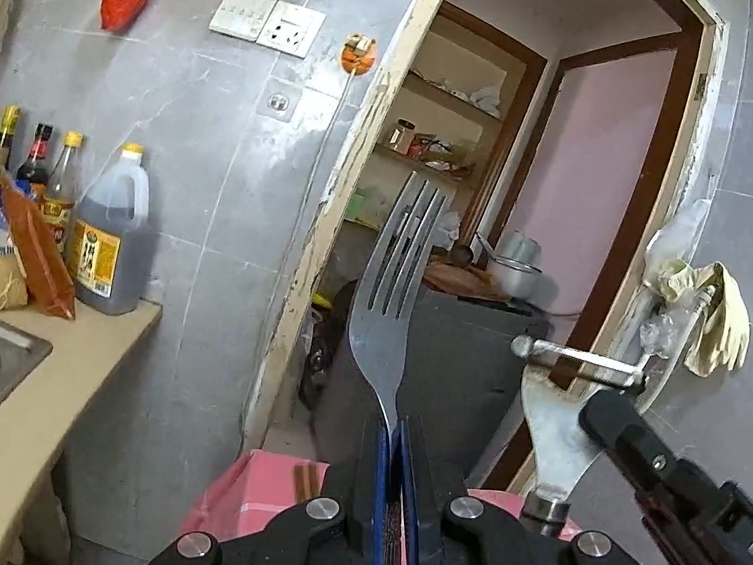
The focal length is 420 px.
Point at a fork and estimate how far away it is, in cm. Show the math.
Pixel: (384, 299)
Edge pixels: (353, 302), (410, 315)
Apparent span = sqrt((410 - 353)**2 + (315 - 302)**2) = 58 px
Actual span ~ 2.0 cm
Distance from the camera = focal length * actual span / apparent span = 420 * 2.0 / 58 = 14.5 cm
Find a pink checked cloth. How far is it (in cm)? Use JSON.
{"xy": [253, 491], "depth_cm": 38.2}
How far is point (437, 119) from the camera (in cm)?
193.7
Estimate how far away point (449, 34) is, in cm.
173.4
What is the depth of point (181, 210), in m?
0.59
